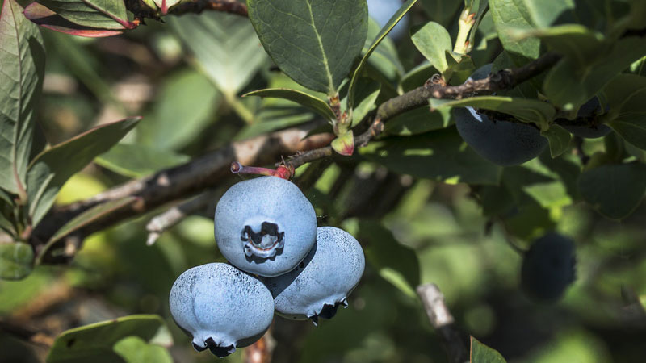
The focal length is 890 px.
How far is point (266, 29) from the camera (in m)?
0.13
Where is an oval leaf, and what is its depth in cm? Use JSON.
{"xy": [69, 163], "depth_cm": 15.7}
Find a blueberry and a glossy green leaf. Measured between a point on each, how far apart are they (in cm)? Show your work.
Blueberry: pixel (220, 307), depth ≈ 11.9 cm
Glossy green leaf: pixel (434, 158), depth ≈ 15.5 cm
Offset in the image plane ≈ 3.9 cm
Depth offset = 15.5 - 11.9 = 3.6 cm
Distance = √(offset in the image plane² + depth offset²) = √(3.9² + 3.6²) = 5.3 cm
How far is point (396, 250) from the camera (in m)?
0.18
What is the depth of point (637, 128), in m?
0.13
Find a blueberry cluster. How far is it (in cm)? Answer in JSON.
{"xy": [265, 267], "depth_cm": 11.7}
